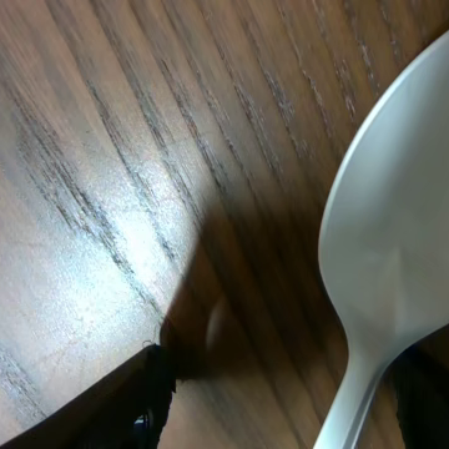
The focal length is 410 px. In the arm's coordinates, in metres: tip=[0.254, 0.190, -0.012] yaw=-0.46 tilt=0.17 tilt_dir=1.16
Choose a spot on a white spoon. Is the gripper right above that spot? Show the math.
White spoon: pixel (440, 187)
Spot straight below the gripper: (274, 366)
Error right in the image ≈ 0.032 m
Error up in the image ≈ 0.044 m
Image right, in the arm's axes = (cos(yaw), sin(yaw)) = (cos(-0.46), sin(-0.46)) = (0.896, -0.444)
Image up, in the arm's axes = (-sin(yaw), cos(yaw)) = (0.444, 0.896)
Move = error right × image right + error up × image up = 0.032 × (0.896, -0.444) + 0.044 × (0.444, 0.896) = (0.048, 0.025) m
Target = tip + move = (0.254, 0.190) + (0.048, 0.025) = (0.302, 0.215) m
Length of the move = √(0.048² + 0.025²) = 0.054 m
Lined up (within 0.02 m)? 0.054 ≥ 0.02, so no
